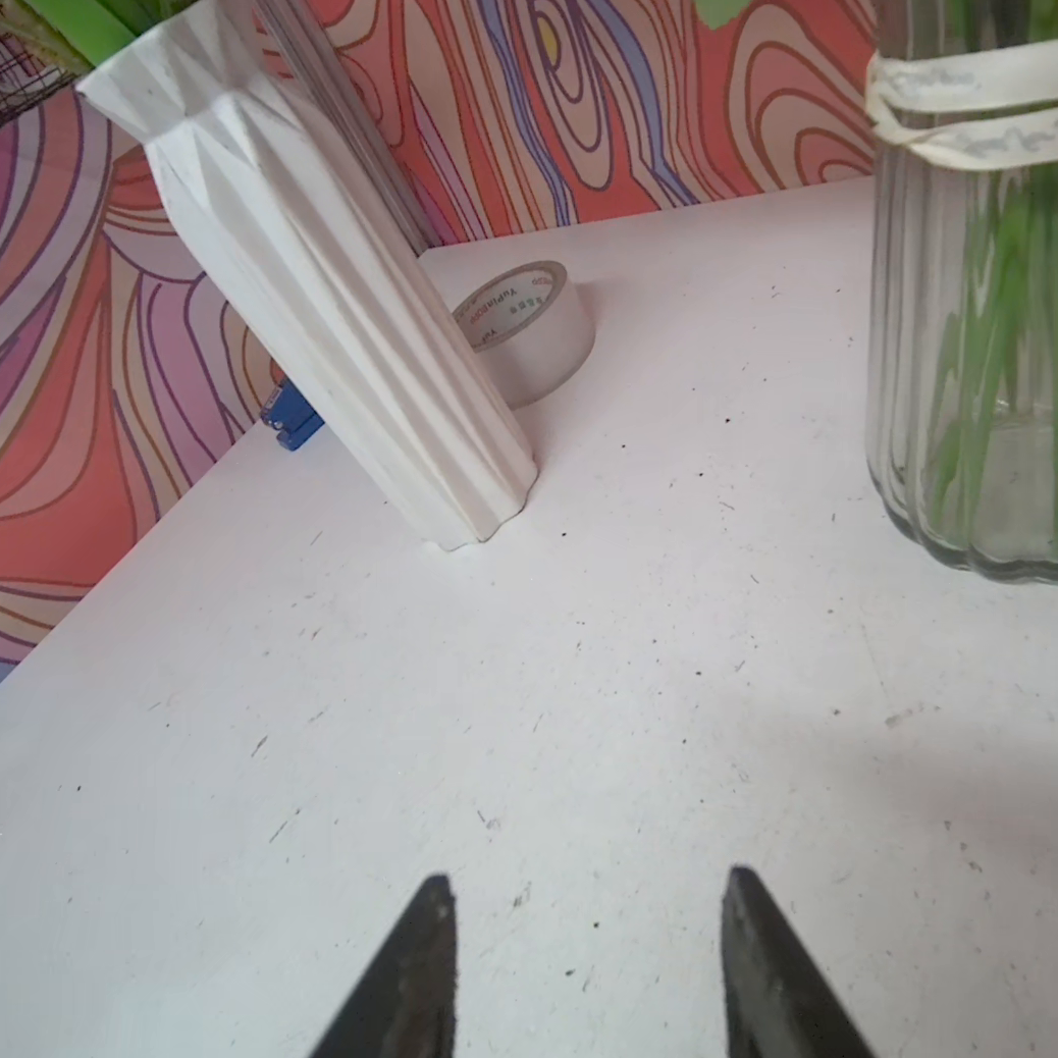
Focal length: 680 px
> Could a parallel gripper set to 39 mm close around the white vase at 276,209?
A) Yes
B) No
B
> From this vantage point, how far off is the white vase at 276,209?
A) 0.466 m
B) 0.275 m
B
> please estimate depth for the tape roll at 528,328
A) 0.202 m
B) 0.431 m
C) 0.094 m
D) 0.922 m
B
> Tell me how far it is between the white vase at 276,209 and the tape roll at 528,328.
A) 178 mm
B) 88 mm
A
